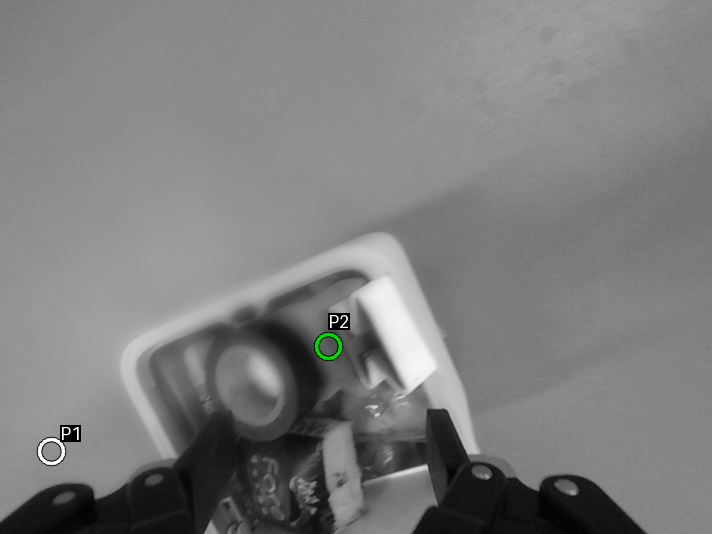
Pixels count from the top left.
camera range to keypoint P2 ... 20.8 centimeters
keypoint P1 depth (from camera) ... 37.6 centimeters
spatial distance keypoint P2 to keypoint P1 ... 33.1 centimeters
